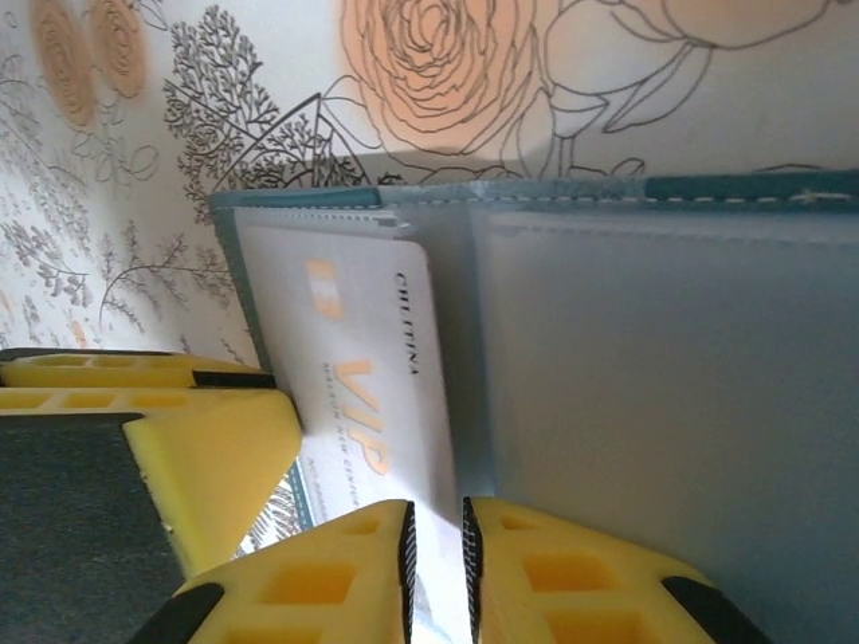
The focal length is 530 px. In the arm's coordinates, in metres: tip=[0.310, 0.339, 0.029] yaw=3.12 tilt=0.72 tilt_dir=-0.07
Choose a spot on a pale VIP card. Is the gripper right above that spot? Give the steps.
Pale VIP card: at (356, 404)
Spot straight below the gripper: (442, 519)
Error right in the image ≈ -0.023 m
Error up in the image ≈ 0.014 m
Image right, in the arm's axes = (cos(yaw), sin(yaw)) = (cos(3.12), sin(3.12)) = (-1.000, 0.022)
Image up, in the arm's axes = (-sin(yaw), cos(yaw)) = (-0.022, -1.000)
Move = error right · image right + error up · image up = -0.023 · (-1.000, 0.022) + 0.014 · (-0.022, -1.000) = (0.023, -0.015) m
New position = tip + move = (0.310, 0.339) + (0.023, -0.015) = (0.333, 0.324) m
Length of the move = √(0.023² + (-0.015)²) = 0.027 m
Lined up (within 0.02 m)? 0.027 ≥ 0.02, so no
